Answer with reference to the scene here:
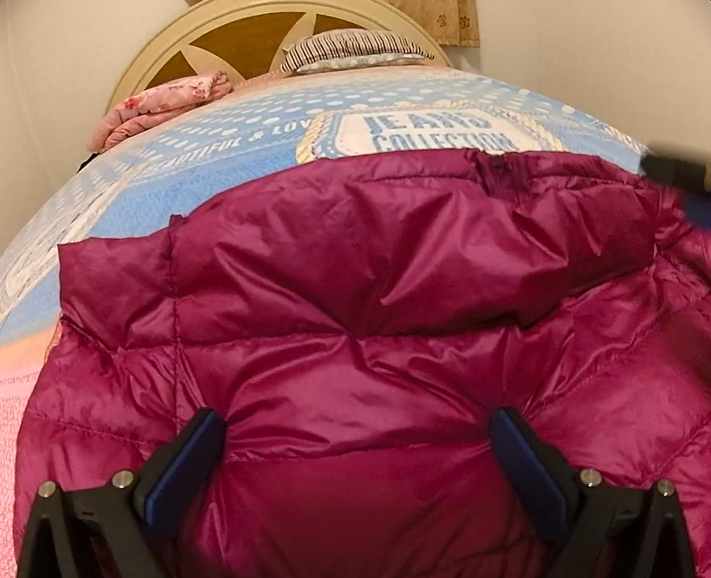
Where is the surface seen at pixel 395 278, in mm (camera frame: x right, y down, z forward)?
(14, -4, 111)

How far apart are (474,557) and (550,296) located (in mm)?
100

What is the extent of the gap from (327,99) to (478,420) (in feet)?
2.055

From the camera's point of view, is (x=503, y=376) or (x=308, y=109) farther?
(x=308, y=109)

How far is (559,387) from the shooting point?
0.323 feet

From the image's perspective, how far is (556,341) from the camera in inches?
4.24

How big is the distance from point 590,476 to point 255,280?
0.400ft

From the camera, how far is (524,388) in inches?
4.03

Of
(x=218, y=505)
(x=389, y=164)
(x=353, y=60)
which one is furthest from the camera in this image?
(x=353, y=60)

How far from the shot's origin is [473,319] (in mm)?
109

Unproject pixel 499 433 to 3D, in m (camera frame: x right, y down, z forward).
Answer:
(0.046, 0.045, 0.086)

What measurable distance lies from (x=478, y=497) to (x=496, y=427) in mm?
24

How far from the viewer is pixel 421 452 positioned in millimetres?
90

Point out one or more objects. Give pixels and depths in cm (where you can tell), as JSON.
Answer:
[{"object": "folded pink floral blanket", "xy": [154, 104], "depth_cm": 82.0}, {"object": "round cream headboard", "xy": [238, 21]}, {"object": "striped pillow", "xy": [353, 50], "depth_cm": 103.8}, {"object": "magenta quilted puffer jacket", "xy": [363, 287], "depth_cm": 11.1}]

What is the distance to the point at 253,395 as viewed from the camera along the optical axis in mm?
101

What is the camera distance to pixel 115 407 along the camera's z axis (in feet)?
0.334

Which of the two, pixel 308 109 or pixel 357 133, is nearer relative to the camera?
pixel 357 133

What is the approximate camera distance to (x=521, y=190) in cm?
12.7
